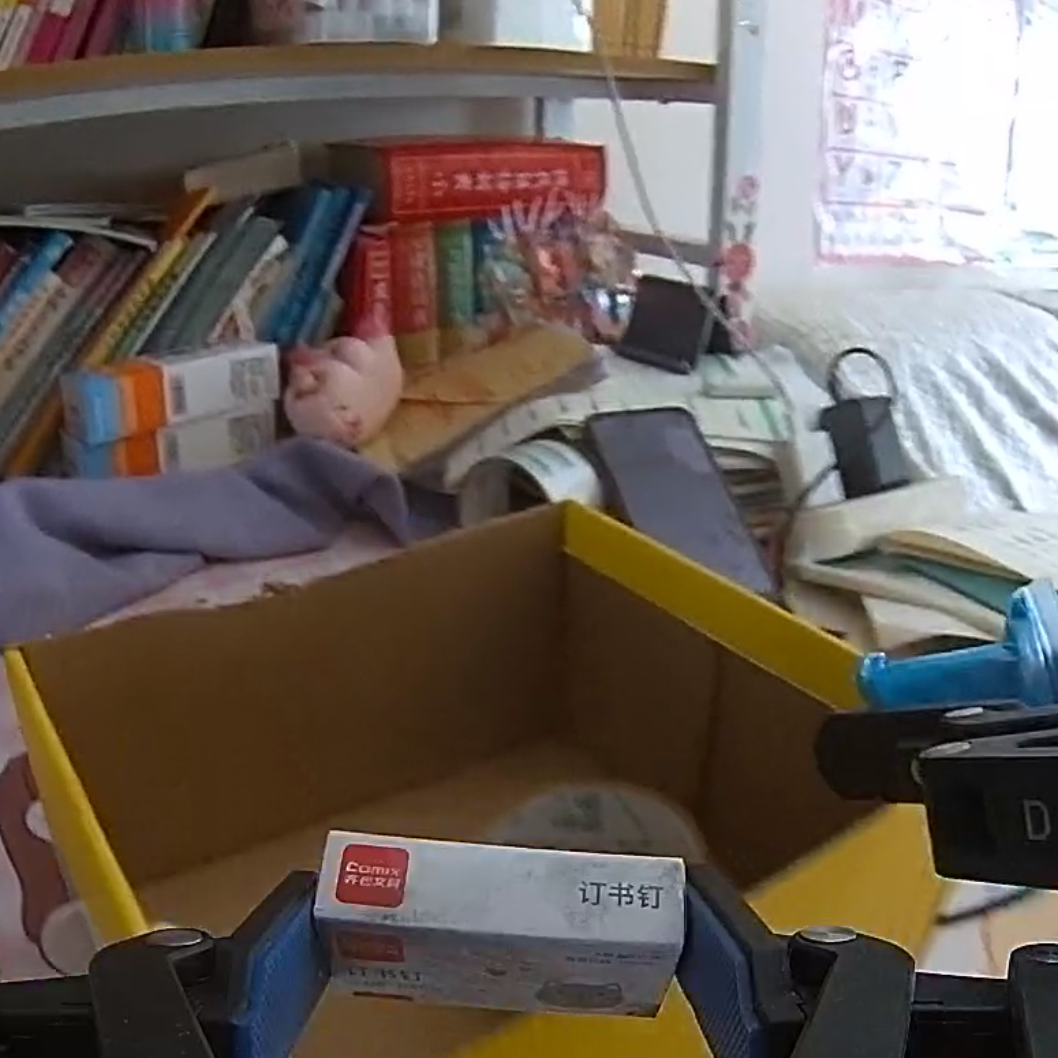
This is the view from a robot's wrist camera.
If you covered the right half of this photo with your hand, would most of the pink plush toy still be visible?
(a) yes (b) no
a
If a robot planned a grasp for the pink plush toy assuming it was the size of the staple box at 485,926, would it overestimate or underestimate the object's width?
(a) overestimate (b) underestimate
b
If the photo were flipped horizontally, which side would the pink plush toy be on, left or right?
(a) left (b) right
b
